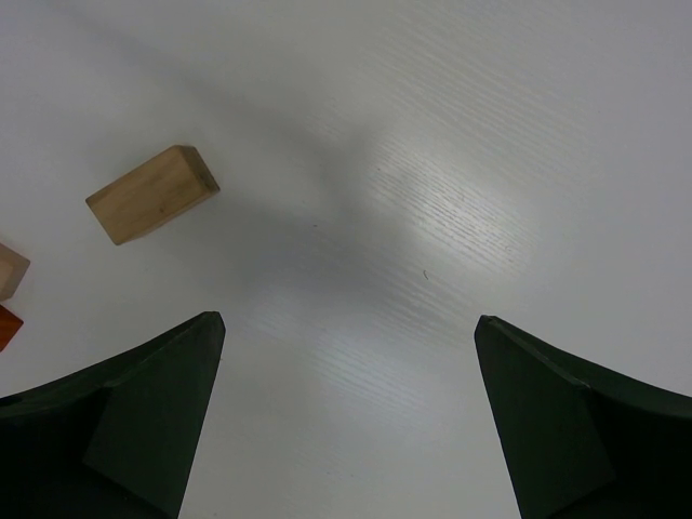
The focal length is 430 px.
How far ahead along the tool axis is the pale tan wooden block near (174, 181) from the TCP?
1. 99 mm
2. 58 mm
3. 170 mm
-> 1.
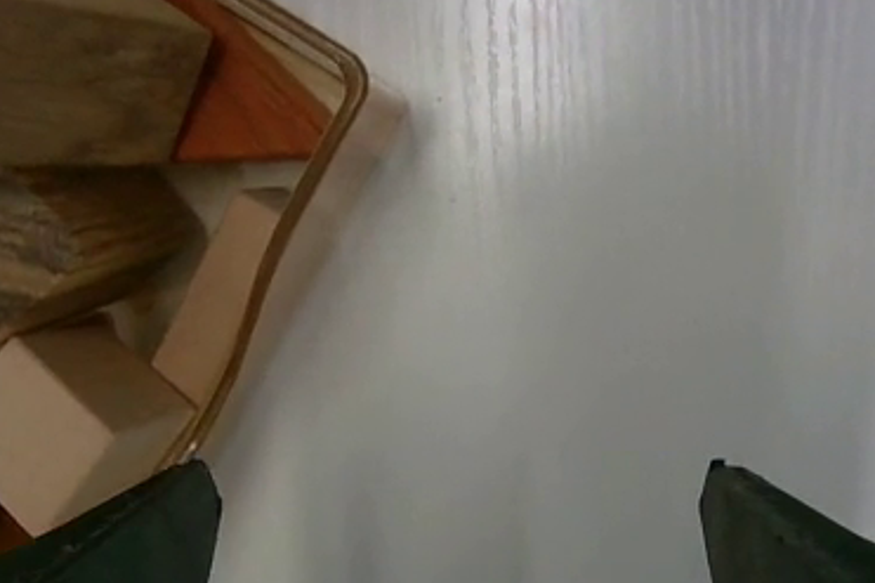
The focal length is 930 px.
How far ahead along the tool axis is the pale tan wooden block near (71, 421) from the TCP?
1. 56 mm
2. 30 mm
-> 2.
